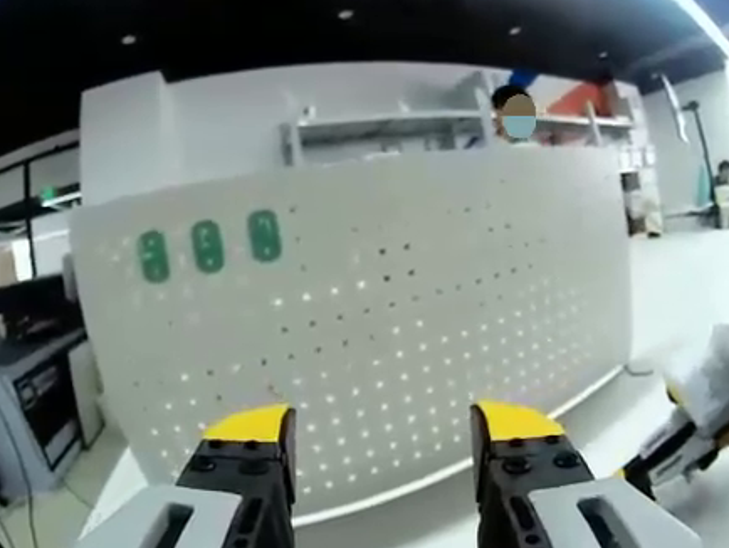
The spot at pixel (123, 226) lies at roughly 26.1 cm from the camera.
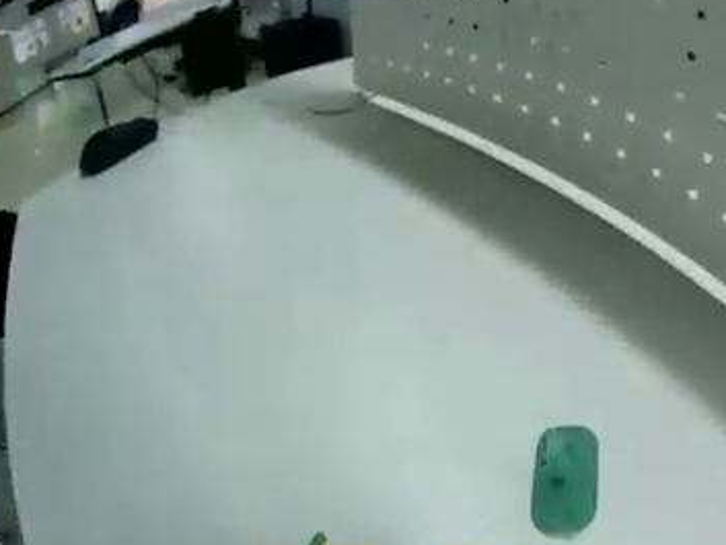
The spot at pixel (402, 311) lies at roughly 21.0 cm from the camera.
